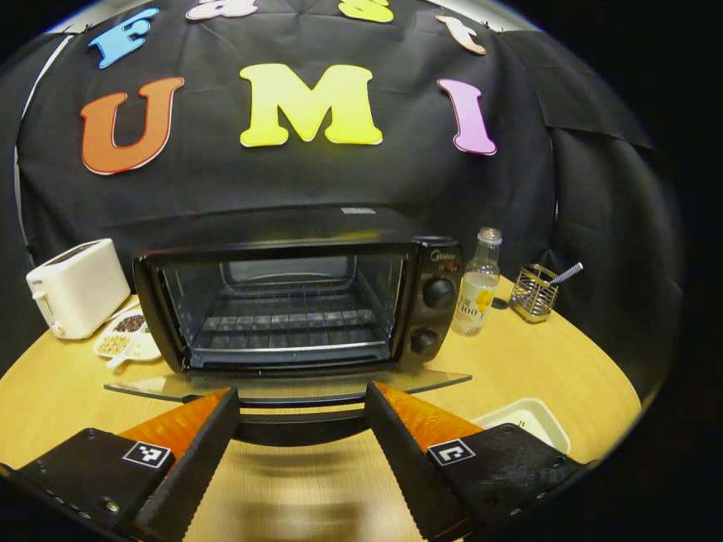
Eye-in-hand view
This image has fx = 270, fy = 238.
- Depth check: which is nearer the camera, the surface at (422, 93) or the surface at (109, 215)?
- the surface at (109, 215)
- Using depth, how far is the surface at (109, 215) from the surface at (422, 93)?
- 0.857 m
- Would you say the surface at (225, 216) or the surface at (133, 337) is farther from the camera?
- the surface at (225, 216)
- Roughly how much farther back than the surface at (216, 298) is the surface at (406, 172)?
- 0.251 m
